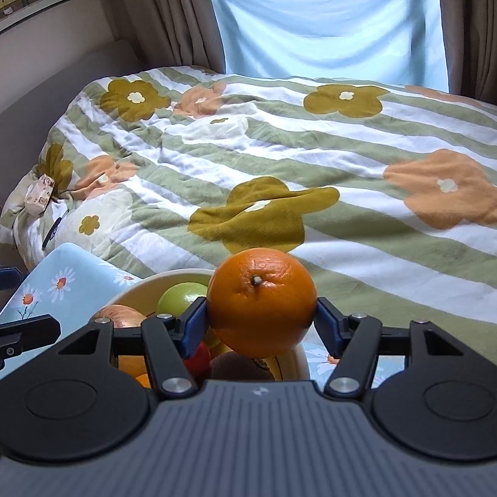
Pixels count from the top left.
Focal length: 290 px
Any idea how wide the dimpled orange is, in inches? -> roughly 2.0 inches
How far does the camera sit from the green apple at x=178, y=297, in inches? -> It's about 7.5 inches away.
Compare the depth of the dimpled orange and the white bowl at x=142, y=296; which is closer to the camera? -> Going with the dimpled orange.
